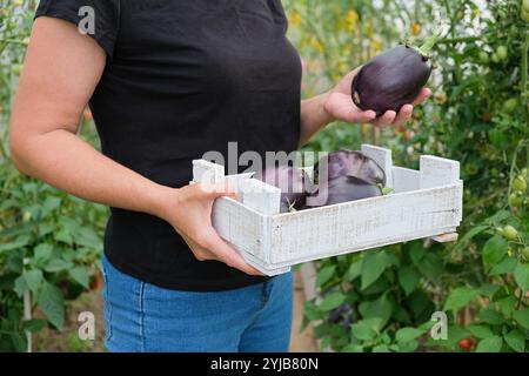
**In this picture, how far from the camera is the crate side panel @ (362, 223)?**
From the viewpoint of this photo, the crate side panel @ (362, 223) is 5.7 feet away.

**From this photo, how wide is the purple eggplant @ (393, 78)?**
The purple eggplant @ (393, 78) is approximately 0.3 feet in width.

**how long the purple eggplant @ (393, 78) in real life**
From one end to the other, the purple eggplant @ (393, 78) is roughly 0.6 feet.

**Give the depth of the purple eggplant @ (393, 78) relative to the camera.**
The distance from the camera to the purple eggplant @ (393, 78) is 6.1 feet.

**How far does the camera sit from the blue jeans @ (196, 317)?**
The camera depth at the blue jeans @ (196, 317) is 6.4 feet.

